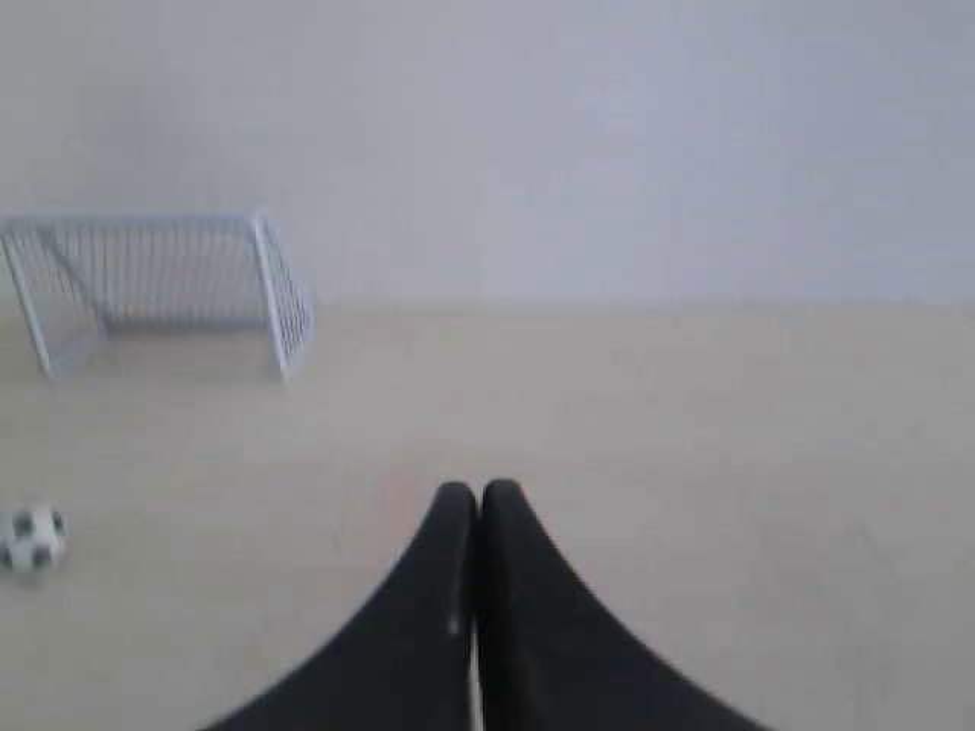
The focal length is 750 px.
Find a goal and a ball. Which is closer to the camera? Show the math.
Goal: pixel (160, 291), depth ~ 68.5 cm
Ball: pixel (31, 539), depth ~ 42.8 cm
Depths: 42.8 < 68.5
Closer to the camera: ball
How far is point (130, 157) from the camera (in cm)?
65.2
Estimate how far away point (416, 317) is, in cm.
70.2
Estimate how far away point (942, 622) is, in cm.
36.8
